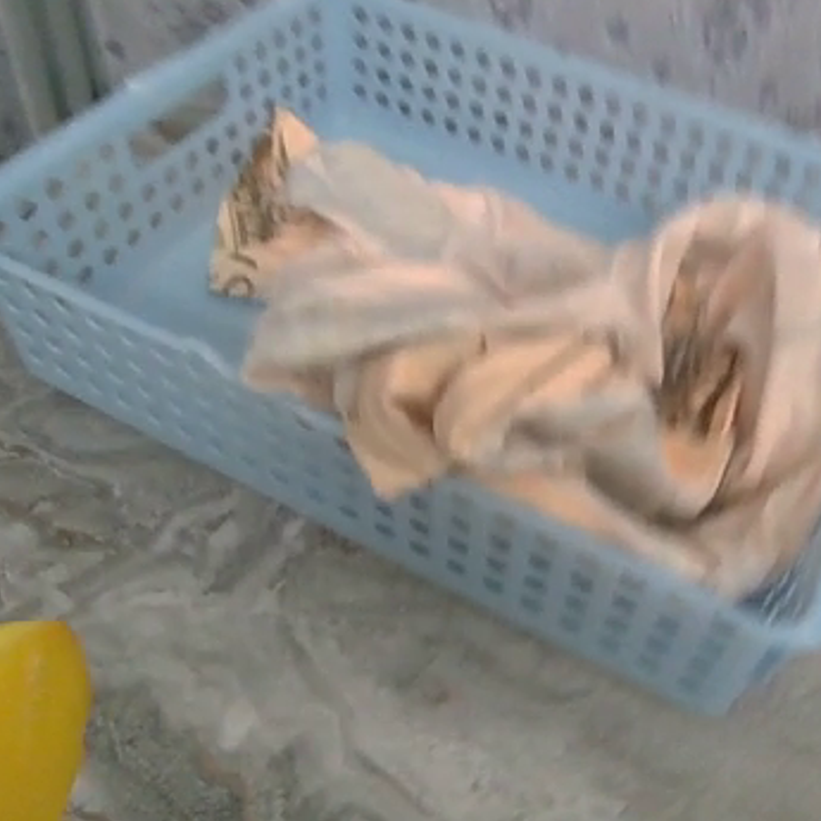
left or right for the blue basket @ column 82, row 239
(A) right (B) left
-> B
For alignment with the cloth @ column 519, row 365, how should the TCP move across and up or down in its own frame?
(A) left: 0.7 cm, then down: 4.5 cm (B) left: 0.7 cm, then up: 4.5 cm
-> A
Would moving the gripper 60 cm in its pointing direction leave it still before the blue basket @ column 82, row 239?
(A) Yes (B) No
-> B
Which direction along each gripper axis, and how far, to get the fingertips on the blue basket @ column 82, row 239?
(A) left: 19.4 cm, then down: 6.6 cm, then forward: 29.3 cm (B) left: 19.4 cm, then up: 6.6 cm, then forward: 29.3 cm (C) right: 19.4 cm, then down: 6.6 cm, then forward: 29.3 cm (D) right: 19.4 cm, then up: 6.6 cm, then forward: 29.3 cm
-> A
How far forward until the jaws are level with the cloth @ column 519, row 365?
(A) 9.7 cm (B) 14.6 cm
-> B
